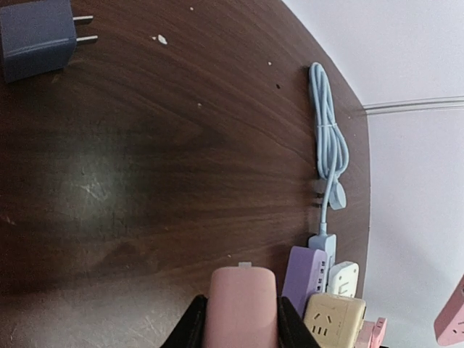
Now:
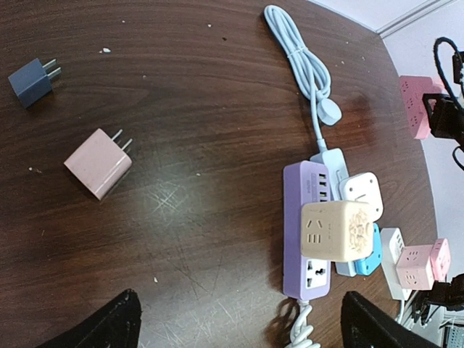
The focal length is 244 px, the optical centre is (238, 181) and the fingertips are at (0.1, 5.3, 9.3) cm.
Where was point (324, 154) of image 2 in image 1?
[327, 240]
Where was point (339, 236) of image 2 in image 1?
[348, 335]
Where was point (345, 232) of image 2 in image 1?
[354, 332]
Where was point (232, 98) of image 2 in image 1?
[271, 165]
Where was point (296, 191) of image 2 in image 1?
[304, 277]
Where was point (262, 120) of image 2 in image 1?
[286, 195]
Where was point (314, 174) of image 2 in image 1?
[319, 262]
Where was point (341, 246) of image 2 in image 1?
[347, 342]
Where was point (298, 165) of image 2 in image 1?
[311, 253]
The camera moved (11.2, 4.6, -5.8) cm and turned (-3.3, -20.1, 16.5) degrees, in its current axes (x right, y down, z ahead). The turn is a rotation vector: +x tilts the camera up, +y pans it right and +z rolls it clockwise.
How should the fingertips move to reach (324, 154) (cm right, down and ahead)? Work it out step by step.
Match in image 1: (327, 240)
Lens distortion: small
Corrected for the turn = (327, 240) rotated by (3.3, 20.1, -16.5) degrees = (457, 190)
Disparity in x = 457 − 324 = 133 px
Pixels from centre = 457 − 238 = 219 px
Depth = (focal length × move right − pixels from centre × move ahead) / disparity = (244 × 11.2 − 219 × (-5.8)) / 133 = (2732.8 − (-1270.2)) / 133 = 4003 / 133 = 30.1 cm
Right of the camera ≈ 11.1 cm
Down from the camera ≈ -3.5 cm
Offset = (right, down, depth) − fingertips = (11.1, -3.5, 30.1) − (0.1, 5.3, 9.3) = (11.0, -8.8, 20.8) cm
Would closing now pinch that exact spot? no
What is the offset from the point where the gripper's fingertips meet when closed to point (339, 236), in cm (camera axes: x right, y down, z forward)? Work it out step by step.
Match in image 1: (348, 335)
Lens distortion: too large to triangulate
Estimated depth ≈ 19.8 cm
Right of the camera ≈ 8.8 cm
Down from the camera ≈ 4.9 cm
Offset = (right, down, depth) − fingertips = (8.8, 4.9, 19.8) − (0.1, 5.3, 9.3) = (8.7, -0.4, 10.5) cm
Would closing now pinch that exact spot? no
